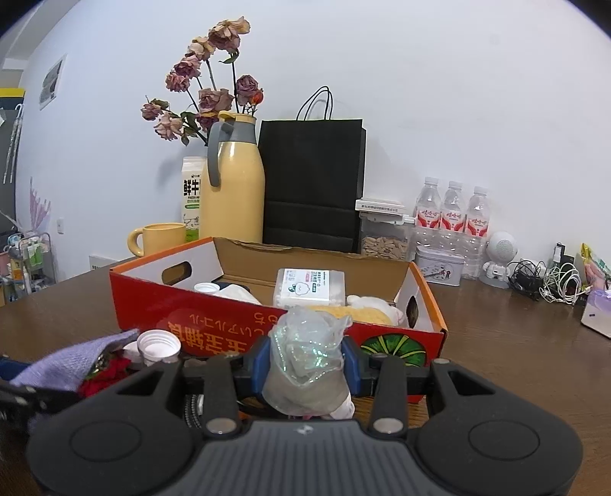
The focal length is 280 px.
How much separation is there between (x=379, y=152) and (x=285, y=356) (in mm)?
653

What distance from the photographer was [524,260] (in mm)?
529

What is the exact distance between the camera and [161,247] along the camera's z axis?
0.50 meters

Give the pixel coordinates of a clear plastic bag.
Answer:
[306,359]

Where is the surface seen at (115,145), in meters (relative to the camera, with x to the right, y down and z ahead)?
(-0.787, -0.539, 0.884)

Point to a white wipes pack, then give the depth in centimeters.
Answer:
(311, 286), 33.4 centimeters

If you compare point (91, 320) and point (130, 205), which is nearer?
point (91, 320)

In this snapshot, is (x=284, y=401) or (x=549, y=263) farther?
(x=549, y=263)

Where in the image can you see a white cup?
(206, 287)

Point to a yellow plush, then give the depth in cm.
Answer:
(367, 311), 24.1 cm

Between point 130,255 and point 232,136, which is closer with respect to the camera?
point 232,136

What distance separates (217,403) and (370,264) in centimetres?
36.7

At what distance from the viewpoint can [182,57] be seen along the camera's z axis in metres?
0.71

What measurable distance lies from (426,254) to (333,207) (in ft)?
0.73

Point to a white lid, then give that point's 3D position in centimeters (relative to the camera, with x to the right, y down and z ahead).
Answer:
(159, 345), at (-13.1, 6.2, 22.3)

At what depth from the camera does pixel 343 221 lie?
60.0 cm

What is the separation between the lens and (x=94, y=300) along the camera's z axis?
0.34m

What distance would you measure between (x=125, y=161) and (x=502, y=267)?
130.2 cm

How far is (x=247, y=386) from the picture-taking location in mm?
90

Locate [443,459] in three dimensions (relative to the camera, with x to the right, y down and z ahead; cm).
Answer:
(2.7, 3.6, 4.2)

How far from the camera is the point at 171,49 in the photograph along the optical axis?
27.90 inches

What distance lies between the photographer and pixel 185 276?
1.247 ft
